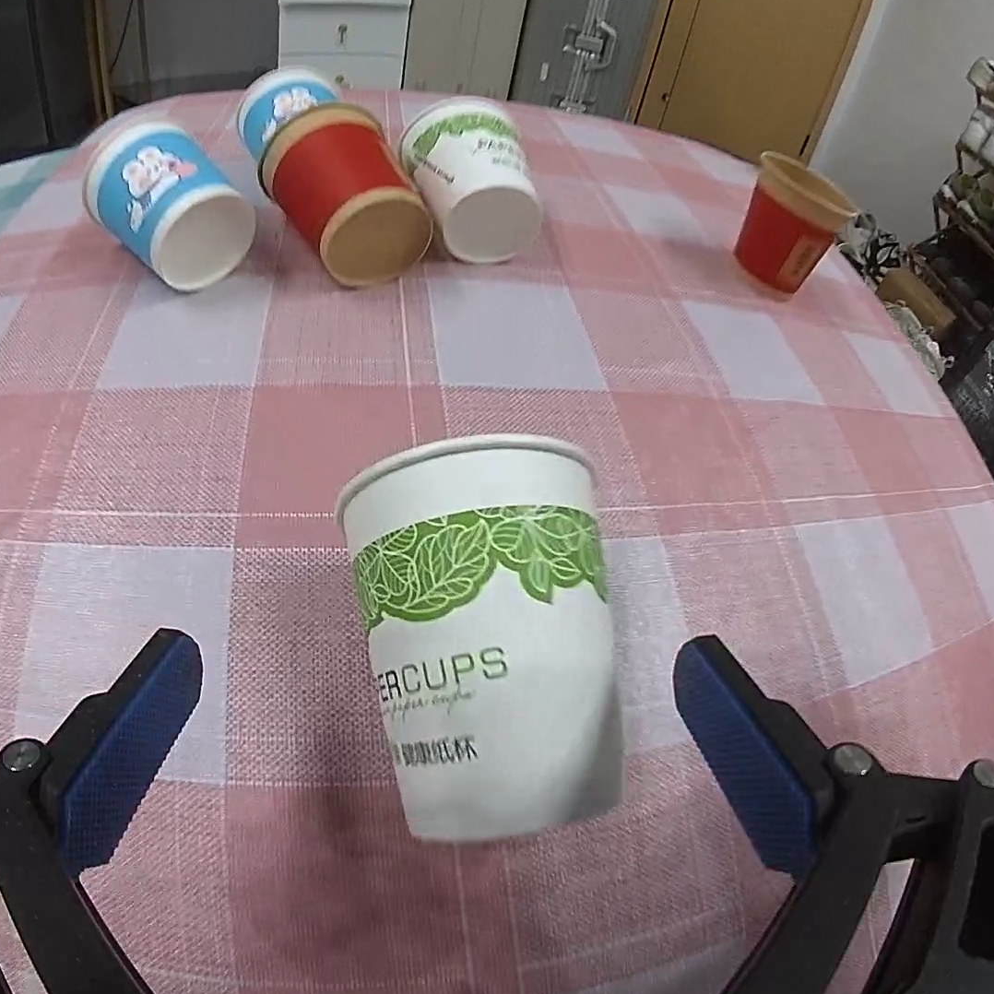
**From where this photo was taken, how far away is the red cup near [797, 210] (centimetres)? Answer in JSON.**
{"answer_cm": 27.3}

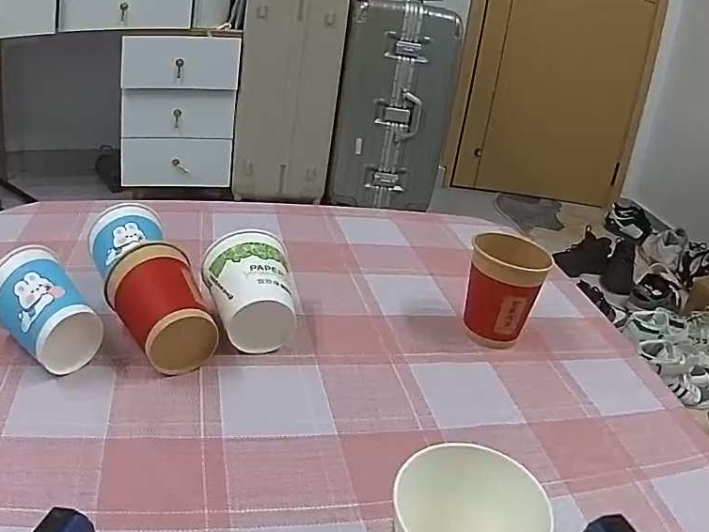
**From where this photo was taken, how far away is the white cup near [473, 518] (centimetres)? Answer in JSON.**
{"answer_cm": 27.5}

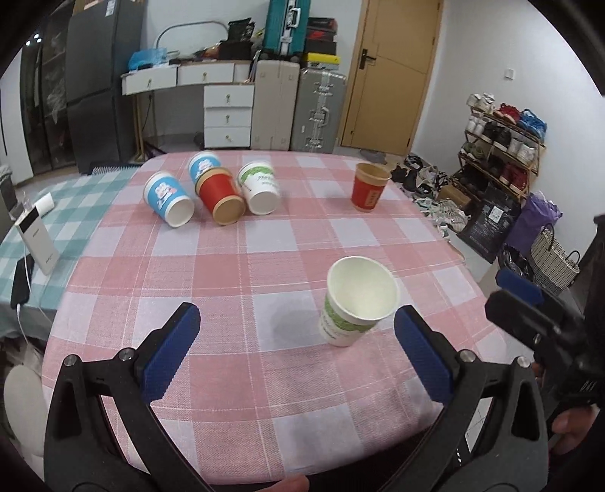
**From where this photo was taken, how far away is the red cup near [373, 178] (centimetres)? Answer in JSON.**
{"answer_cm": 41.2}

